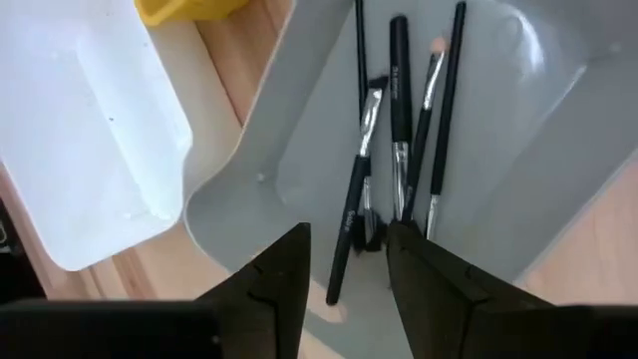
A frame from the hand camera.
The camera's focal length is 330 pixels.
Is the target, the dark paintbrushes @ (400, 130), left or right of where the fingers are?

right

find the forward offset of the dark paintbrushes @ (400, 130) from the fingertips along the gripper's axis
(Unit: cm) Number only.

9

